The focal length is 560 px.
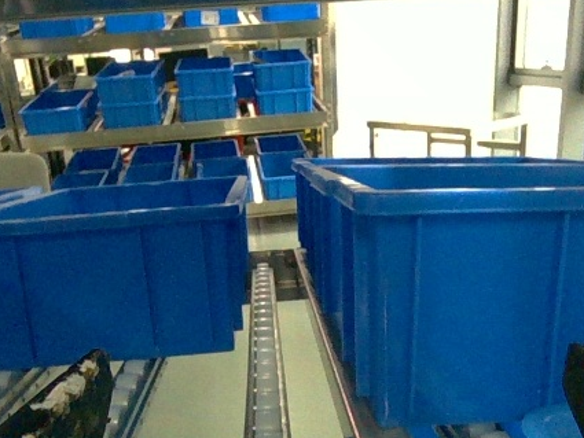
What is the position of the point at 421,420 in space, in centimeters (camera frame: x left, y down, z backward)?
(-9.3, 14.6, -39.3)

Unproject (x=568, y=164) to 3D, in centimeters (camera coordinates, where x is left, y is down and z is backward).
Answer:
(-38.5, -7.7, -77.1)

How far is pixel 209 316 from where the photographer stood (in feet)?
2.039

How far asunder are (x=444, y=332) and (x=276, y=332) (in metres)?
0.342

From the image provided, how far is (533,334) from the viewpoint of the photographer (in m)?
0.386

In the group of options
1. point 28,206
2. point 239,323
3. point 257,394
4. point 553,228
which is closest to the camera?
point 553,228

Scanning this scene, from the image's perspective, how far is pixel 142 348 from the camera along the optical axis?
2.038 ft

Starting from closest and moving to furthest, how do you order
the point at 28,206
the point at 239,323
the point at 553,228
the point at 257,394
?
the point at 553,228 < the point at 257,394 < the point at 239,323 < the point at 28,206

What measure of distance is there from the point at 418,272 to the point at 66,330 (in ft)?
1.385

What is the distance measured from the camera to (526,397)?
0.393 metres

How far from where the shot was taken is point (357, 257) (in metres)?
0.396

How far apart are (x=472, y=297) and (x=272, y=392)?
0.241 meters

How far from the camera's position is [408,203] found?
0.354 m

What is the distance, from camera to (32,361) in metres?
0.614

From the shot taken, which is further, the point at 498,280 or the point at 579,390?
the point at 498,280

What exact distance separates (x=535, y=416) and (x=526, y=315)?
72 mm

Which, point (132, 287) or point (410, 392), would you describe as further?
point (132, 287)

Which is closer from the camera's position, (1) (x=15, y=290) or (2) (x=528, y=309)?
(2) (x=528, y=309)

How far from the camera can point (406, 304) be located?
0.376 meters

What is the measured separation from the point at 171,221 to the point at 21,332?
0.211 metres

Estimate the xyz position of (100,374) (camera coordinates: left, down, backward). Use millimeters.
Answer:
(33, 27, -94)

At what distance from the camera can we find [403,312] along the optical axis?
0.377 m

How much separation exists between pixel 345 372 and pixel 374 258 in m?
0.164
